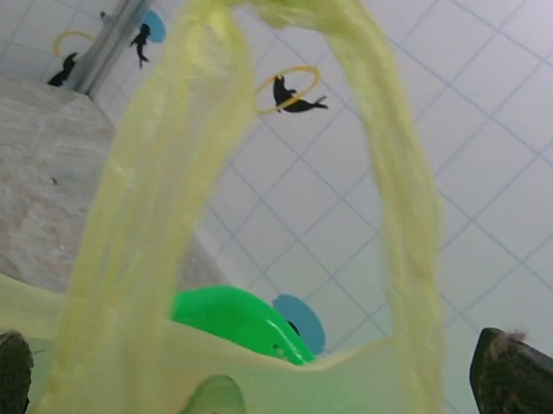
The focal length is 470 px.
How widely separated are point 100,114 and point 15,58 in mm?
158

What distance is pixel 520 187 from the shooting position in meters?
0.50

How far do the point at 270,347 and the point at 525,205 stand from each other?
0.30 meters

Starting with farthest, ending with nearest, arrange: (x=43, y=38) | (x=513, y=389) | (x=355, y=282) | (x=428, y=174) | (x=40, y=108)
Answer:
(x=43, y=38) > (x=40, y=108) > (x=355, y=282) > (x=428, y=174) > (x=513, y=389)

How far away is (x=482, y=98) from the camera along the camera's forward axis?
1.695 ft

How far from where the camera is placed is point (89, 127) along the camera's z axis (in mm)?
706

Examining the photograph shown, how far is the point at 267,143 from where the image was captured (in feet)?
2.13

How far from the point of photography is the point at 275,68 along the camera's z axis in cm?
64.5

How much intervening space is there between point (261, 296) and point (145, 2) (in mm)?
526

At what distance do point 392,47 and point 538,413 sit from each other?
54.7cm

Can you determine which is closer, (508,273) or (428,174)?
(508,273)

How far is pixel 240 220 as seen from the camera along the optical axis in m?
0.67

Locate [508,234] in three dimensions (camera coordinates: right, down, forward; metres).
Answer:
(0.241, 0.028, 0.501)

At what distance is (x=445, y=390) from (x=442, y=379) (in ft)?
0.04

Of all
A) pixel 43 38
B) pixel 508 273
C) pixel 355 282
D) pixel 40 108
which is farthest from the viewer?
pixel 43 38

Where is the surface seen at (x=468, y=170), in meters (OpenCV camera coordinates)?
(0.209, -0.040, 0.522)

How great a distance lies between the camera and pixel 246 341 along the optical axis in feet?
1.48

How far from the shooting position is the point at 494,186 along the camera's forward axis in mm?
509

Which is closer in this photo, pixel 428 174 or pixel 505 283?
pixel 505 283

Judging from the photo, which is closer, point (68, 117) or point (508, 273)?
point (508, 273)

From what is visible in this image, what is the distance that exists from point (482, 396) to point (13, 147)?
23.02 inches

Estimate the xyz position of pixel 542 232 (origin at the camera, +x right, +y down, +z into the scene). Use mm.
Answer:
(267, 25, 486)

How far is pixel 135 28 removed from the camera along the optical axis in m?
0.78
